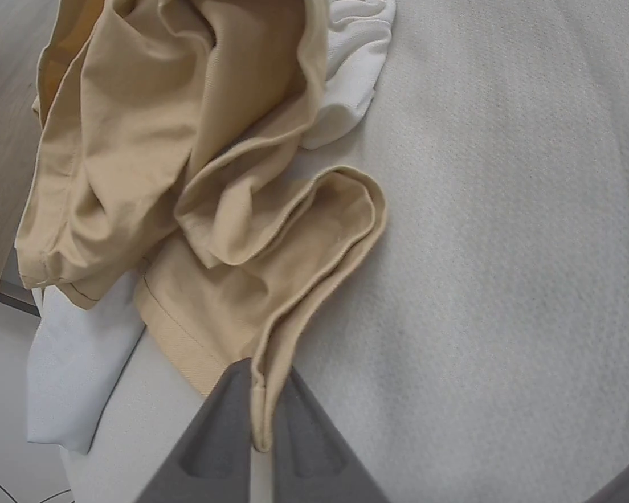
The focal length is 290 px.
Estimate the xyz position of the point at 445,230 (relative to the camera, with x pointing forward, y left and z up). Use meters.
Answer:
(0.082, -0.037, 0.005)

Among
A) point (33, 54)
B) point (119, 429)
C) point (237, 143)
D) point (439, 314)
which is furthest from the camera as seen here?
point (33, 54)

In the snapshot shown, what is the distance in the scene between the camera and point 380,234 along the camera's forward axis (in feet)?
0.292

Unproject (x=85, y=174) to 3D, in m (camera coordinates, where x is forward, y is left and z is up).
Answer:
(0.095, 0.093, 0.030)

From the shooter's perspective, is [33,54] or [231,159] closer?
[231,159]

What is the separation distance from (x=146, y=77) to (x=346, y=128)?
0.084 meters

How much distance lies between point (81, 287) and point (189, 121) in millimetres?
100

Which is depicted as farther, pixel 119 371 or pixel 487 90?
pixel 119 371

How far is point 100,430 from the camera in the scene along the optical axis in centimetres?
15.3

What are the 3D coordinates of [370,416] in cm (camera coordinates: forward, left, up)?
(7.6, -1.6, -4.4)

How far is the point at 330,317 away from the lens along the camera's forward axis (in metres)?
0.095

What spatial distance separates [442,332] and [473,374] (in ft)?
0.042

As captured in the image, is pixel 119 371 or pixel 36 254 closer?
pixel 36 254

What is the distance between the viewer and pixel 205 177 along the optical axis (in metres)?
0.098

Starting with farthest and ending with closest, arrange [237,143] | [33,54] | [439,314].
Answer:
[33,54]
[237,143]
[439,314]

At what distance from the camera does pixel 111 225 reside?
0.305 feet

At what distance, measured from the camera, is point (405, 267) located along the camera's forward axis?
0.086 m

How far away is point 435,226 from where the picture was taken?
8.4 centimetres

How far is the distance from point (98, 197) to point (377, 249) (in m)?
0.104

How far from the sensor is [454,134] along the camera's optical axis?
88mm

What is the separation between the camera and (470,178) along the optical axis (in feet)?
0.267

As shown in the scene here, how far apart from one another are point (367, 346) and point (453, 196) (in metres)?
0.049

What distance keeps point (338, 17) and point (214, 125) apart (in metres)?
0.090
